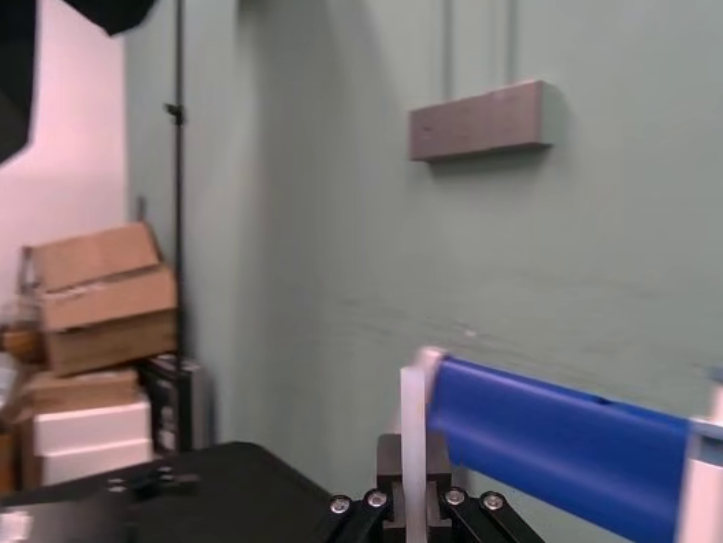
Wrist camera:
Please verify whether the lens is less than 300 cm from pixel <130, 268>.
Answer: Yes.
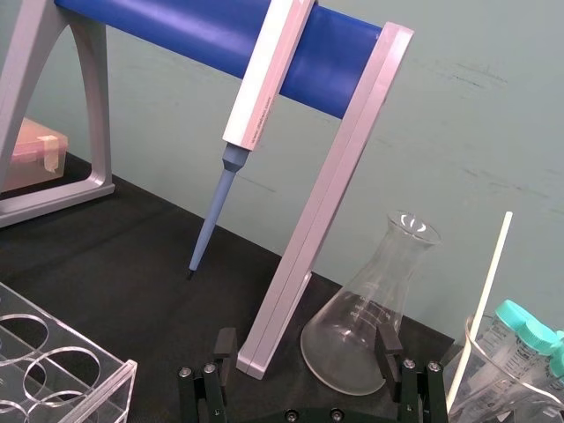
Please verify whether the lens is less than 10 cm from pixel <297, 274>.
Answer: No.
